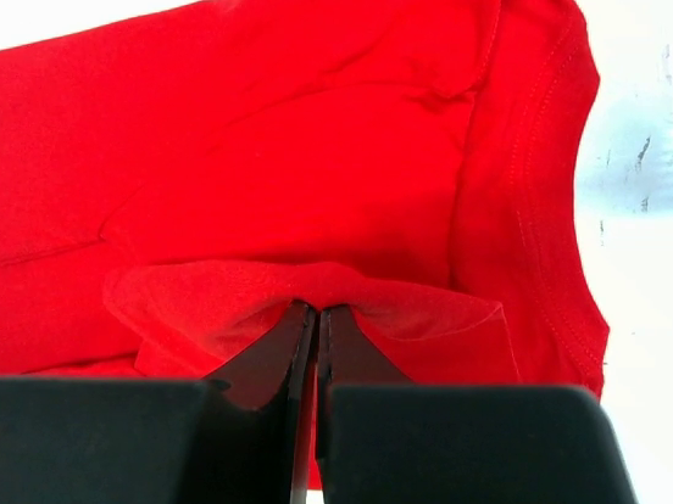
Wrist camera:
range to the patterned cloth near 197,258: Not in the image.
pixel of the cloth: 259,143
point 427,24 depth from viewpoint: 0.220 metres.
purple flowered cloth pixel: No purple flowered cloth in this image.
